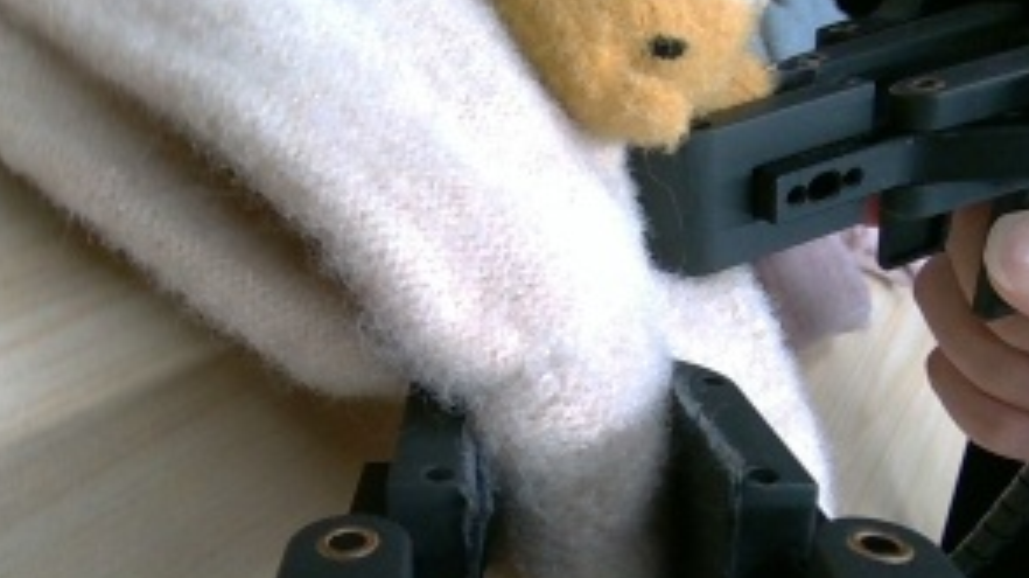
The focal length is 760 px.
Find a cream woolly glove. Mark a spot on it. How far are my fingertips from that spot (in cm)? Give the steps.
Where the fingertips would meet: pixel (565, 425), depth: about 11.4 cm
Cream woolly glove: pixel (281, 113), depth: about 7.6 cm
Ahead = object depth - fingertip depth = 7.6 - 11.4 = -3.8 cm
Right of the fingertips: about -3.1 cm
Down from the fingertips: about -3.4 cm
Straight-line distance = sqrt(ahead^2 + right^2 + down^2) = sqrt((-3.8)^2 + (-3.1)^2 + (-3.4)^2) = 6.0 cm
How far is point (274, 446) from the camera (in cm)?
12.3
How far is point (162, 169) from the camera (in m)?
0.084
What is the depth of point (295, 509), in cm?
12.3
